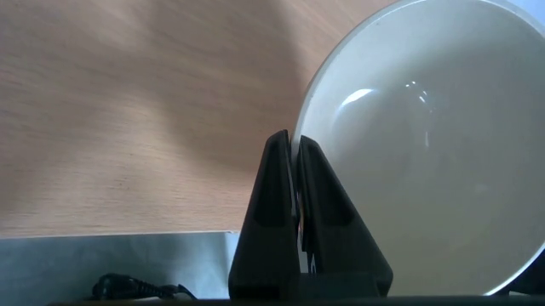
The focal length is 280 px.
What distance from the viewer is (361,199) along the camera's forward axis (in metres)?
0.183

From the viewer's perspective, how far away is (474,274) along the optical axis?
160 mm

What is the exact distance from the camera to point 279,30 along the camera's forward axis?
21.2 cm

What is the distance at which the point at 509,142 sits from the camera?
0.168 metres

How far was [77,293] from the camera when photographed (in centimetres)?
73.8

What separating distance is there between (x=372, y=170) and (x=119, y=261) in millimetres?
855

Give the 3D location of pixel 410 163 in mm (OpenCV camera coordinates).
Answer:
(95, 5, 190)

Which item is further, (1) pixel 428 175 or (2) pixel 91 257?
(2) pixel 91 257

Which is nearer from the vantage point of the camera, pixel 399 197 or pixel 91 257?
pixel 399 197

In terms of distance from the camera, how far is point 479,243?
0.552 ft

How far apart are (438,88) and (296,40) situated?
111 millimetres

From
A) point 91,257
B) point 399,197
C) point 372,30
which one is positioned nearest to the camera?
point 372,30

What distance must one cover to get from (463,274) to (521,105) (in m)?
0.104

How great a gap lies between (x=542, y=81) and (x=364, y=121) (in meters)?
0.092

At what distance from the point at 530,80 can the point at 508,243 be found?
0.093 meters

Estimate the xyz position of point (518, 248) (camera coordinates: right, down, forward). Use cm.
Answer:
(14.1, 5.3, 15.7)

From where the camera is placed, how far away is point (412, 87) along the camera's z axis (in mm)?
178

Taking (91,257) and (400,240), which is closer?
(400,240)

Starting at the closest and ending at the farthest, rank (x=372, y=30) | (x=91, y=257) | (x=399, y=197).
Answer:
1. (x=372, y=30)
2. (x=399, y=197)
3. (x=91, y=257)

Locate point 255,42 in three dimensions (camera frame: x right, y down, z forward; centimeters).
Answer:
(-1.1, -8.0, 19.5)

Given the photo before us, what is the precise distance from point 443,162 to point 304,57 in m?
0.131

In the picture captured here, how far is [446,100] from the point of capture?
179 millimetres

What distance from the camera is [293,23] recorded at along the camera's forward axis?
0.222 meters
